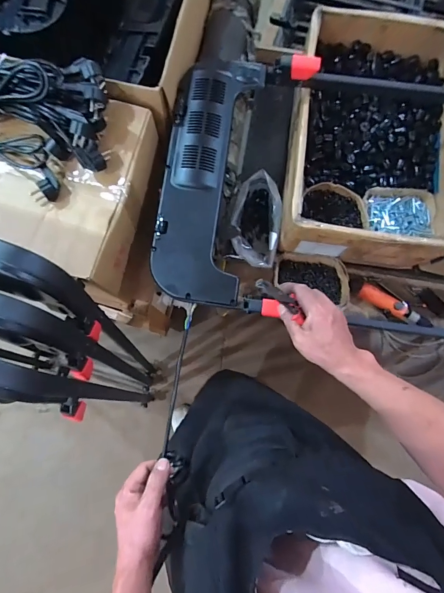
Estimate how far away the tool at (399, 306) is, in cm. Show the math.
Edges: (360, 288), (432, 326)
Real span across the view: about 19.9 cm
Span in pixels = sqrt((432 - 360)^2 + (326 - 288)^2) = 81 px
Focal length: about 330 px
Distance = focal length * real span / span in pixels = 330 * 19.9 / 81 = 81.1 cm
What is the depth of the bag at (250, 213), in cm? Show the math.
Edges: (263, 169), (251, 266)
Real span across the view: about 23.3 cm
Span in pixels = sqrt((263 - 251)^2 + (266 - 169)^2) = 98 px
Distance = focal length * real span / span in pixels = 330 * 23.3 / 98 = 78.5 cm
